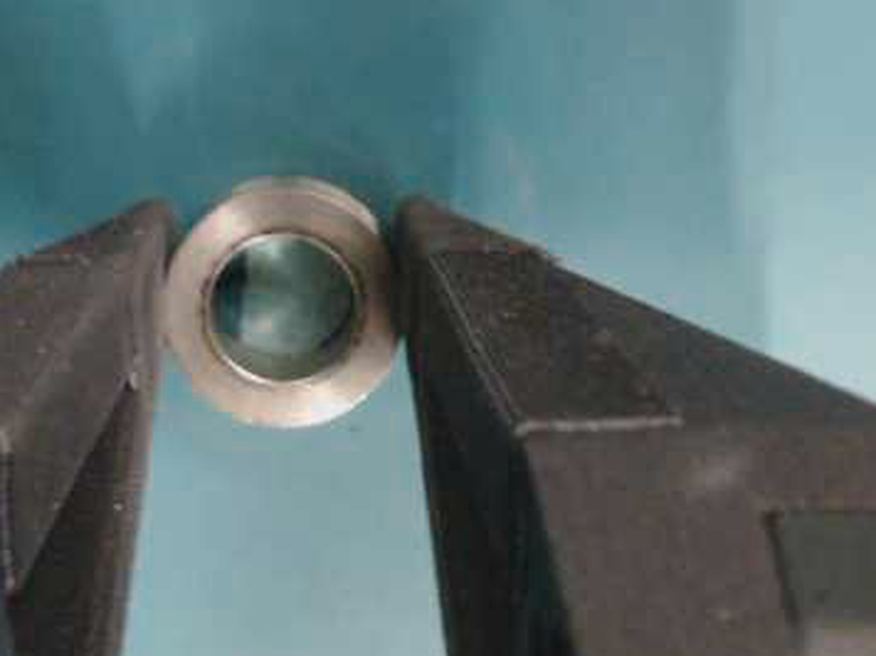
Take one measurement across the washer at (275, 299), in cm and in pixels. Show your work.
Real span ≈ 2.8 cm
Edge pixels: (265, 177), (287, 428)
Apparent span = sqrt((287 - 265)^2 + (428 - 177)^2) = 252 px
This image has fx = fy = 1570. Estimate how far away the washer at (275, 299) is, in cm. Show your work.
Distance from the camera = focal length * real span / apparent span = 1570 * 2.8 / 252 = 17.4 cm
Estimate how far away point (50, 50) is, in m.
0.153
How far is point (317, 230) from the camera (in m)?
0.168
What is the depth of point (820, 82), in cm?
16.0
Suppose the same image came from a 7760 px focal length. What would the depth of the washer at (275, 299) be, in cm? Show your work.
Distance from the camera = focal length * real span / apparent span = 7760 * 2.8 / 252 = 86.2 cm
